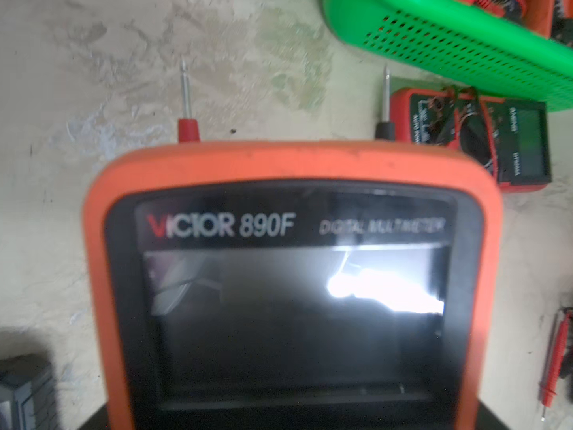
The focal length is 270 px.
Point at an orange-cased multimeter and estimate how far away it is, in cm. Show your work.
Pixel: (279, 352)
Edge pixels: (93, 300), (492, 300)
Size in pixels = 492 − 93 = 399 px
Physical size ≈ 8.7 cm
Distance from the camera = focal length × physical size ÷ size in pixels = 270 × 8.7 ÷ 399 = 5.9 cm
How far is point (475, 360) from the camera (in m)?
0.061
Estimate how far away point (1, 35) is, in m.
0.177
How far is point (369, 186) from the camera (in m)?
0.054
